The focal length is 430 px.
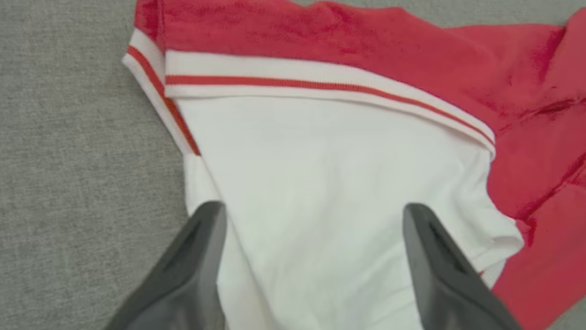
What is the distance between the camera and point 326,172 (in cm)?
17.1

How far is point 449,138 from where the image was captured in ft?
0.662

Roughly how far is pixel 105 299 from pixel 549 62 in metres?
0.276

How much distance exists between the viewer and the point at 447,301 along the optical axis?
7.9cm

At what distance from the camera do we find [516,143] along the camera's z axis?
9.56 inches

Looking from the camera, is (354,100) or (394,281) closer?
(394,281)

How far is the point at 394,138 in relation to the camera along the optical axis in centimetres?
19.0

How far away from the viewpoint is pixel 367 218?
0.164 m

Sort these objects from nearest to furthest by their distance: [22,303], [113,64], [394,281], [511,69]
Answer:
1. [22,303]
2. [394,281]
3. [113,64]
4. [511,69]

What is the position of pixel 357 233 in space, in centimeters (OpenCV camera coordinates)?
(2.4, 2.5, 15.9)

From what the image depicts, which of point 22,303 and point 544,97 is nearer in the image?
point 22,303

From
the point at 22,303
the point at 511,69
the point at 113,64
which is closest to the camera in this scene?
the point at 22,303

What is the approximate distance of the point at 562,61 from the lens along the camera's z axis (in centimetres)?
26.7

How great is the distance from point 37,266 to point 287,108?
0.110m

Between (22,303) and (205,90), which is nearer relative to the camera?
(22,303)

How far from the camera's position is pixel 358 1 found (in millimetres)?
263

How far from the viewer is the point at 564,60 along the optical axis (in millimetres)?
268

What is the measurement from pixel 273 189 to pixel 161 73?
63mm

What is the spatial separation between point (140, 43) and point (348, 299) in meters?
0.125

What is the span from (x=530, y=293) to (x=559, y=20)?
0.254 meters

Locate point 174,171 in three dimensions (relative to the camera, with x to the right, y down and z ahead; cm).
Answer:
(-4.7, 0.3, 17.3)

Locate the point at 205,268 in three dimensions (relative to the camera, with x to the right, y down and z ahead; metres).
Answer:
(-0.018, 0.021, 0.087)

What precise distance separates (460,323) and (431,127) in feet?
0.455
